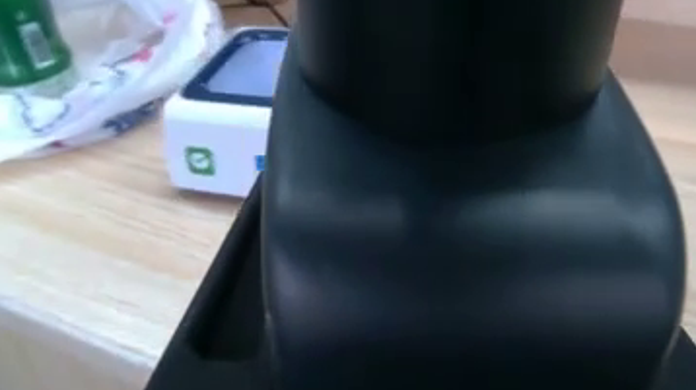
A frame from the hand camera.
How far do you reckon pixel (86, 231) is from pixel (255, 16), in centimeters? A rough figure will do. approx. 36 centimeters
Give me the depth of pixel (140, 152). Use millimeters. approx. 451 millimeters
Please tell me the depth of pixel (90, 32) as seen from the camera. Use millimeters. approx. 579 millimeters
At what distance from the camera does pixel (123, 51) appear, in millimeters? approx. 564 millimeters
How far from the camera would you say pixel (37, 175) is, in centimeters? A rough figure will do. approx. 44 centimeters
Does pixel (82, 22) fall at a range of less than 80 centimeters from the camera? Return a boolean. true
